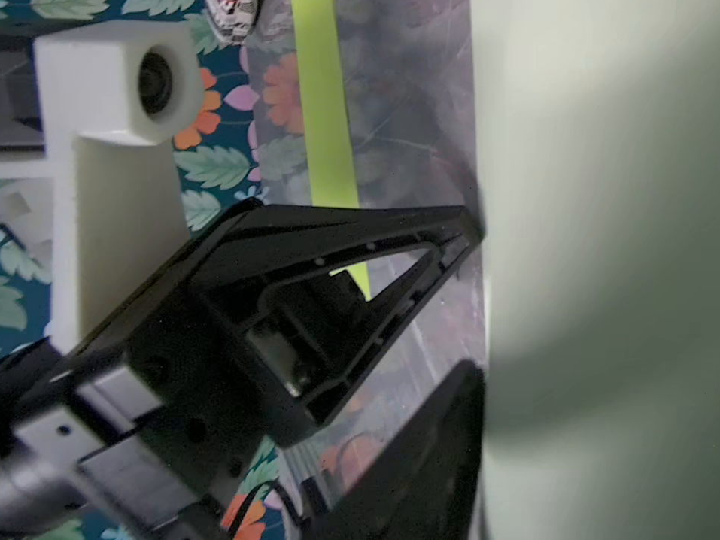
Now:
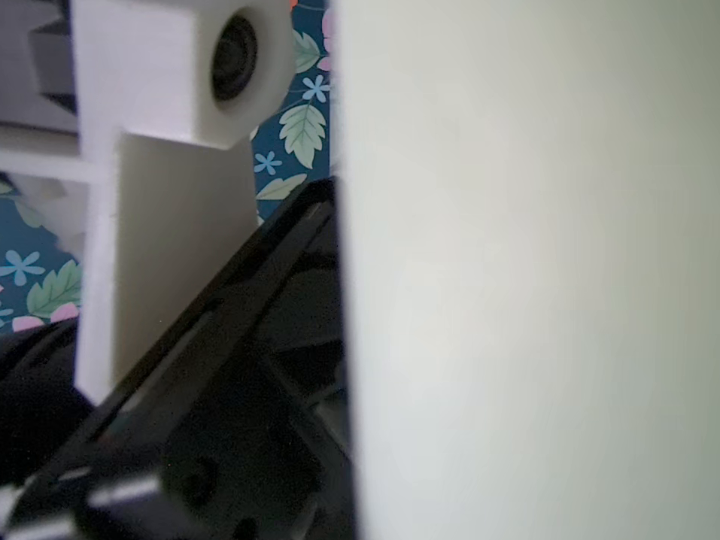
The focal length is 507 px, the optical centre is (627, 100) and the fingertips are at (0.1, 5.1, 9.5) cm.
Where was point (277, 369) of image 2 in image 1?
[211, 303]
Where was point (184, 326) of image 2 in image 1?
[134, 297]
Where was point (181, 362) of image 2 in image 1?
[133, 309]
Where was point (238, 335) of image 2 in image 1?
[177, 281]
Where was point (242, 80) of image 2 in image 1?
[163, 98]
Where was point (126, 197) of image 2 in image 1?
[82, 184]
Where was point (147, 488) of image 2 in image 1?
[118, 373]
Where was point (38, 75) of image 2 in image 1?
[12, 105]
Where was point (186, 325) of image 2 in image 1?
[136, 296]
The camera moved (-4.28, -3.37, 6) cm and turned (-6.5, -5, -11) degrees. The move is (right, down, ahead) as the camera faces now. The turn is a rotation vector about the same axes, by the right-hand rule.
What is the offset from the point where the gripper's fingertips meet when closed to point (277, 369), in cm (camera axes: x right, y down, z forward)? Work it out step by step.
Match in image 1: (211, 303)
Lens distortion: small
Without the rotation = (211, 303) rotated by (6.5, 5, 11) degrees = (268, 158)
Shift in y = 158 - 369 = -211 px
Pixels from centre = 158 - 100 = 58 px
Depth = (focal length * move down - pixels from centre * move ahead) / shift = (507 * (-3.37) - 58 * 6) / (-211) = (-1708.59 - 348) / (-211) = -2056.59 / (-211) = 9.7 cm
Right of the camera ~ -6.8 cm
Down from the camera ~ 4.9 cm
From the fingertips = (right, down, depth) - fingertips = (-6.8, 4.9, 9.7) - (0.1, 5.1, 9.5) = (-6.9, -0.2, 0.2) cm
Would closing now pinch that exact spot? no
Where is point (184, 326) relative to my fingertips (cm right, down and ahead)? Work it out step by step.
Match in image 1: (134, 297)
Lens distortion: small
Without the rotation = (134, 297) rotated by (6.5, 5, 11) degrees = (204, 139)
Shift in y = 139 - 326 = -187 px
Pixels from centre = 139 - 100 = 39 px
Depth = (focal length * move down - pixels from centre * move ahead) / shift = (507 * (-3.37) - 39 * 6) / (-187) = (-1708.59 - 234) / (-187) = -1942.59 / (-187) = 10.4 cm
Right of the camera ~ -9.2 cm
Down from the camera ~ 4.3 cm
From the fingertips = (right, down, depth) - fingertips = (-9.2, 4.3, 10.4) - (0.1, 5.1, 9.5) = (-9.3, -0.8, 0.9) cm
Would closing now pinch that exact spot? no
